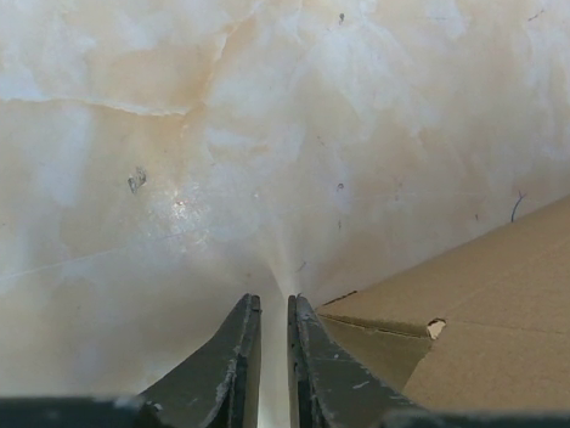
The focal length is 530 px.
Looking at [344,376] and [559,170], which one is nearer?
[344,376]

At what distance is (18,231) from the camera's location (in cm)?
12.1

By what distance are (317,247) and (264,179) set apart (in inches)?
1.09

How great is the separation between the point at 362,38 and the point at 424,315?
94 mm

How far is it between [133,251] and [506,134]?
6.13 inches

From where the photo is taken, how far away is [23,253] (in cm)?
12.2

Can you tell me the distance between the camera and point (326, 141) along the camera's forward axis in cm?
16.8

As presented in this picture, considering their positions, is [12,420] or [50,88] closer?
[12,420]

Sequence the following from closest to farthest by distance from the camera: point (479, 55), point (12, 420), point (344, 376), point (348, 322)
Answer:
point (12, 420), point (344, 376), point (348, 322), point (479, 55)

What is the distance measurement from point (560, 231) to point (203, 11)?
0.453 ft

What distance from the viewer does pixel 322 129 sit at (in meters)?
0.167

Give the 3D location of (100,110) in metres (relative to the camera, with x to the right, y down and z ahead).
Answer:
(-0.047, -0.026, 0.132)

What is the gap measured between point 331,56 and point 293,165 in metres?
0.038

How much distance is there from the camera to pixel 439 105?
19.4cm

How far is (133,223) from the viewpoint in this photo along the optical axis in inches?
5.33

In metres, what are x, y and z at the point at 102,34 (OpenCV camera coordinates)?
(-0.046, -0.045, 0.133)

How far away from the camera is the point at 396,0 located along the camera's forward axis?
0.608 feet

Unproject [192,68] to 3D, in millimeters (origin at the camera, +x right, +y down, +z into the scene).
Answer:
(-25, -40, 145)

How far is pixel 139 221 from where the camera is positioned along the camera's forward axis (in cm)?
13.6

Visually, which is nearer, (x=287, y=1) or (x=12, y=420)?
(x=12, y=420)

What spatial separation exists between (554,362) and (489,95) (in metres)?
0.134

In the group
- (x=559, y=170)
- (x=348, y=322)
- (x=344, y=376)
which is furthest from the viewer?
(x=559, y=170)

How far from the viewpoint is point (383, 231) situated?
17.9cm
